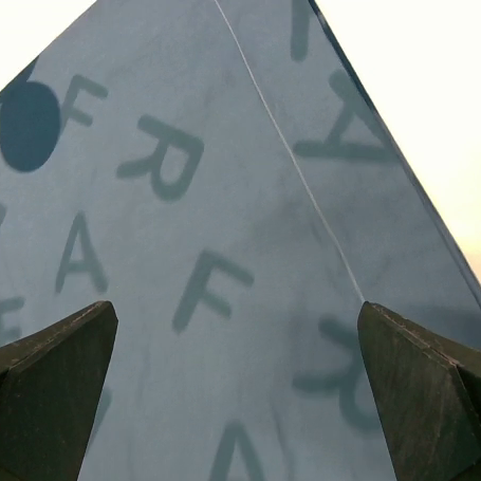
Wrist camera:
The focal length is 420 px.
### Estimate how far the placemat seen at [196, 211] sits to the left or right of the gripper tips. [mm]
24mm to the left

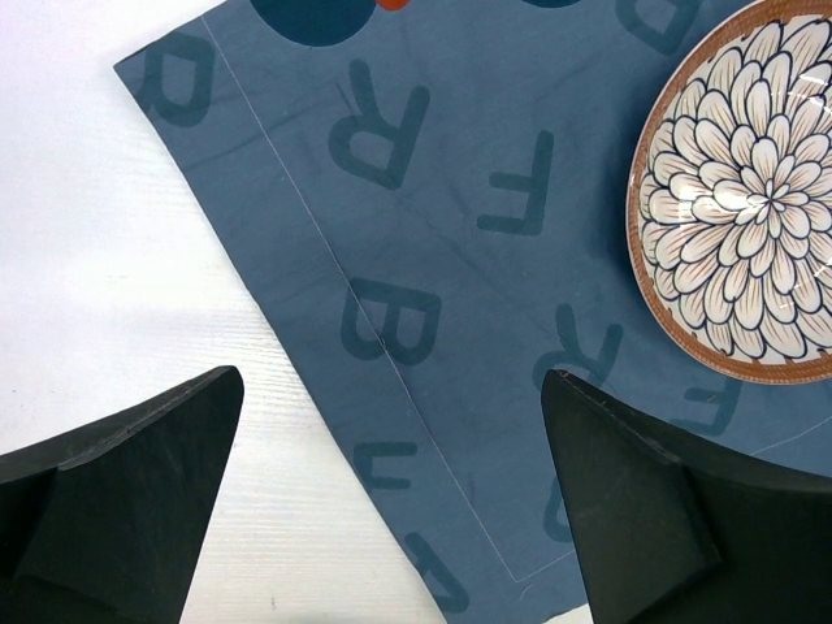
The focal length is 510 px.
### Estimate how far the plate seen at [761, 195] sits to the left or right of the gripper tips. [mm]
206mm to the right

